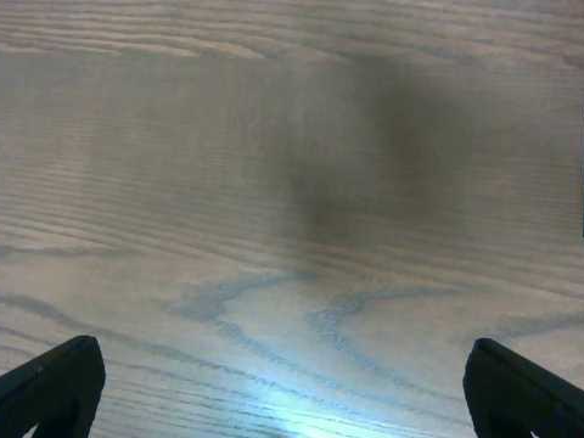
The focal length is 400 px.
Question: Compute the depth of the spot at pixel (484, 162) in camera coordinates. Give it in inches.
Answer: 11.9 inches

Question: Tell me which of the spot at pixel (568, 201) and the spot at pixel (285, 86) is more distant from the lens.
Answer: the spot at pixel (285, 86)

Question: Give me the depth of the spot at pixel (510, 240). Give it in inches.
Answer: 11.3 inches

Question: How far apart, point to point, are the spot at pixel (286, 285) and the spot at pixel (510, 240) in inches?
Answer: 6.5 inches

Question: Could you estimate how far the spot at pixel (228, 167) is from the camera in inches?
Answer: 12.7 inches

